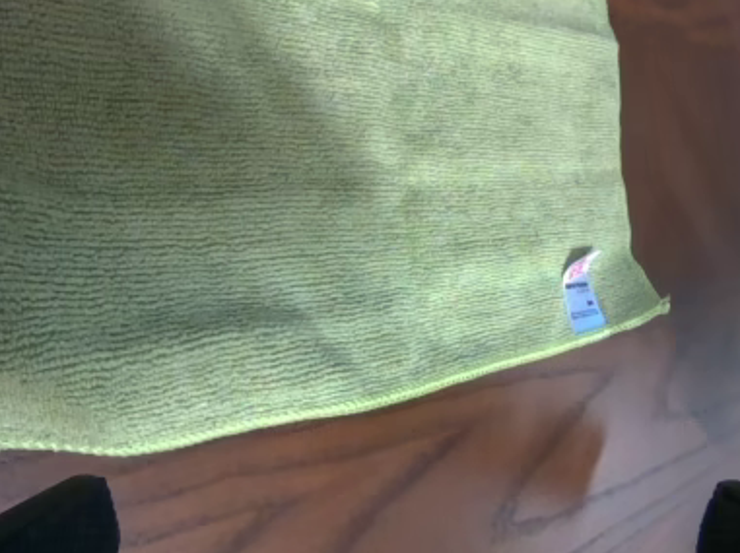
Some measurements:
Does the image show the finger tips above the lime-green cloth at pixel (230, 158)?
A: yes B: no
B
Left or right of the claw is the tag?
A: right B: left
A
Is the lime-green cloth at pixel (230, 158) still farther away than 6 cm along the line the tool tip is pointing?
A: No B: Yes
B
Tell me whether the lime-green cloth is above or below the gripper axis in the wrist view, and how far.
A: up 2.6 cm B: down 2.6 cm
A
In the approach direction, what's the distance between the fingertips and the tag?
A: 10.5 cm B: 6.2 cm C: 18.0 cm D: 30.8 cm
C
